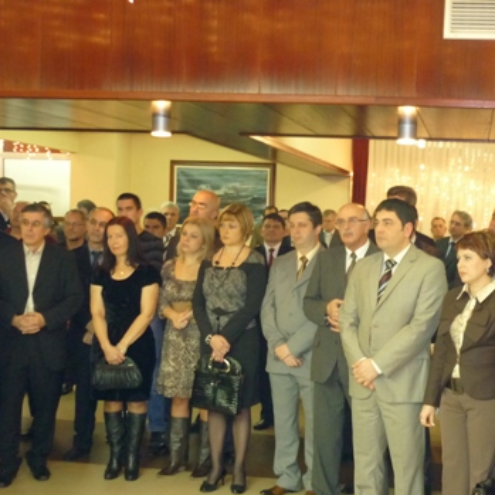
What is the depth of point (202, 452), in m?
5.741
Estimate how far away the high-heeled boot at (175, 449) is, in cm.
579.1
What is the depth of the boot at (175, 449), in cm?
579.1
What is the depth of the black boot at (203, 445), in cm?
579.6
